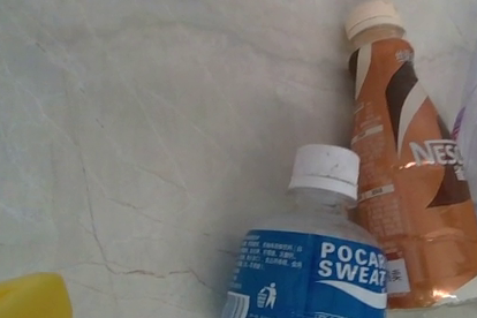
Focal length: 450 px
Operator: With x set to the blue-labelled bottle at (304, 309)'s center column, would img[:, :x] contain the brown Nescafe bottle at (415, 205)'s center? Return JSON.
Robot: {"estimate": "no"}
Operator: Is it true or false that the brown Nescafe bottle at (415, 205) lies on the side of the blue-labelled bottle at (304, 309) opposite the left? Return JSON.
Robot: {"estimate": "true"}
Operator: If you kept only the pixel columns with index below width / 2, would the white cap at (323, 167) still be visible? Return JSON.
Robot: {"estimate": "no"}
